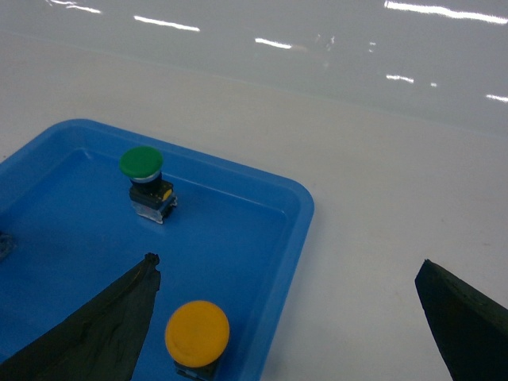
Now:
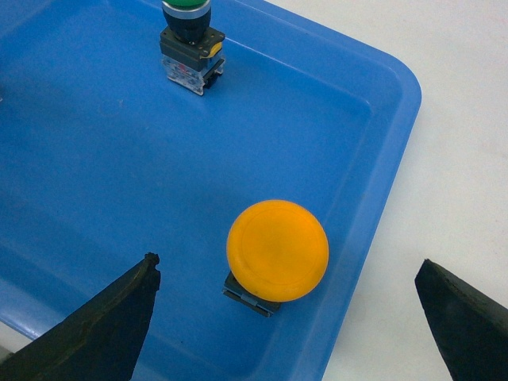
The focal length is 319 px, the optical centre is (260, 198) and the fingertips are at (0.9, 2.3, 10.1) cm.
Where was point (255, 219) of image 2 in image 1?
[181, 315]
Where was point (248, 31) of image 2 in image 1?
[194, 173]
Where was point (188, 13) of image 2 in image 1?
[145, 179]
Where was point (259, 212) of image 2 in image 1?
[184, 310]
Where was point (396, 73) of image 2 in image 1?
[295, 191]
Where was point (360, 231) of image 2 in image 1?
[271, 311]
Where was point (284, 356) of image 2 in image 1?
out of view
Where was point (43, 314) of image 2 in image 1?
out of view
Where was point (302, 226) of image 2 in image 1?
[210, 315]
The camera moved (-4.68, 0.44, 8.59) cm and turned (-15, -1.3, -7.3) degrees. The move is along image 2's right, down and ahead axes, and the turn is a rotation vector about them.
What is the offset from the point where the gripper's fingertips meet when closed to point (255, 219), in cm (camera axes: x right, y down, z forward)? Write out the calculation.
Match in image 1: (181, 315)
Lens distortion: small
With the camera's turn undone = (181, 315) rotated by (15, 1.3, 7.3) degrees = (184, 217)
Disparity in x = 184 - 255 = -71 px
Pixels from centre = 184 - 260 = -76 px
Depth = (focal length * move right - pixels from centre * move ahead) / disparity = (319 * (-4.68) - (-76) * 8.59) / (-71) = (-1492.92 - (-652.84)) / (-71) = -840.08 / (-71) = 11.8 cm
Right of the camera = (x - centre x) * depth / focal length = (255 - 260) * 11.8 / 319 = -0.2 cm
Down from the camera = (y - centre y) * depth / focal length = (219 - 198) * 11.8 / 319 = 0.8 cm
Offset = (right, down, depth) - fingertips = (-0.2, 0.8, 11.8) - (0.9, 2.3, 10.1) = (-1.1, -1.5, 1.7) cm
Is that point where the fingertips would close? no
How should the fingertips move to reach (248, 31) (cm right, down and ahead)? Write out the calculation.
Match in image 1: (194, 173)
Lens distortion: small
With the camera's turn undone = (194, 173) rotated by (15, 1.3, 7.3) degrees = (207, 77)
Disparity in y = 77 - 31 = 46 px
Pixels from centre = 77 - 198 = -121 px
Depth = (focal length * move down - pixels from centre * move ahead) / disparity = (319 * 0.44 - (-121) * 8.59) / 46 = (140.36 - (-1039.39)) / 46 = 1179.75 / 46 = 25.6 cm
Right of the camera ~ -0.9 cm
Down from the camera ~ -13.5 cm
Offset = (right, down, depth) - fingertips = (-0.9, -13.5, 25.6) - (0.9, 2.3, 10.1) = (-1.8, -15.8, 15.5) cm
Is that point where the fingertips would close? no
